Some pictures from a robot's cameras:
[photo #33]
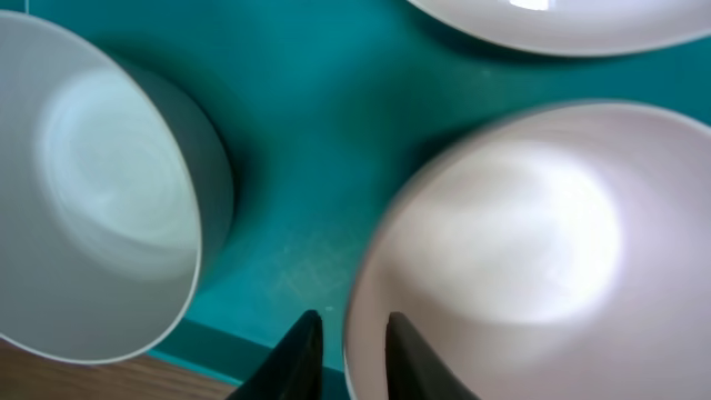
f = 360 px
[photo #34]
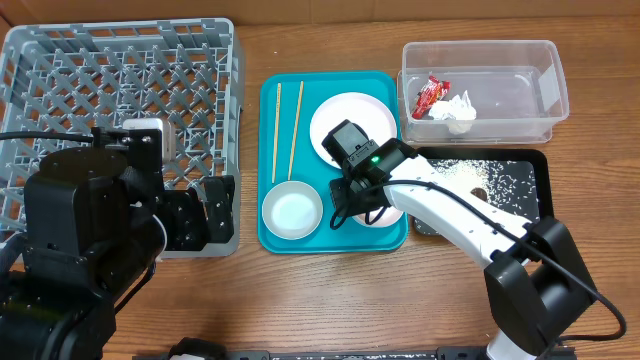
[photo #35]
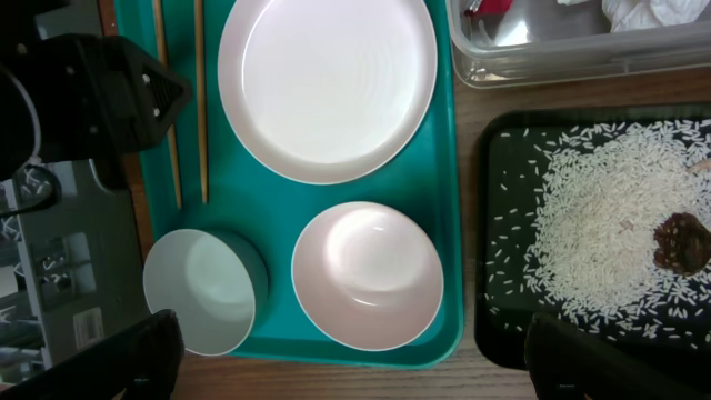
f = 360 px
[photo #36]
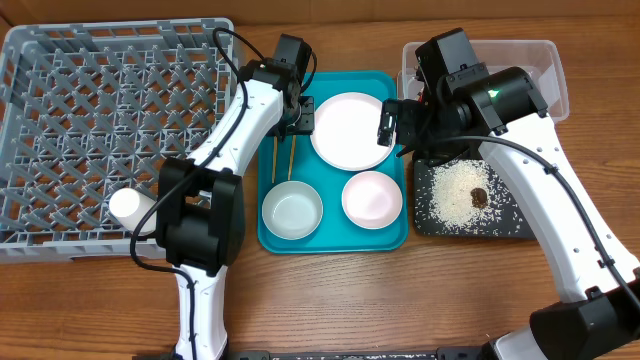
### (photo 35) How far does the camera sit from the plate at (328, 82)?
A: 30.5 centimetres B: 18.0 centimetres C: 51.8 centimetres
A

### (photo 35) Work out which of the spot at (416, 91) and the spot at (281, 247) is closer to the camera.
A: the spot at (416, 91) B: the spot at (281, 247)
A

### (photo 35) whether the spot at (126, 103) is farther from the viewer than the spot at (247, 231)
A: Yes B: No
B

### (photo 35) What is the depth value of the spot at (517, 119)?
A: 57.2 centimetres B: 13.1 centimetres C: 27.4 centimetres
C

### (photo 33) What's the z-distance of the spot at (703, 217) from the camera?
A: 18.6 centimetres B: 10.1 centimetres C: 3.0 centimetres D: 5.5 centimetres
B

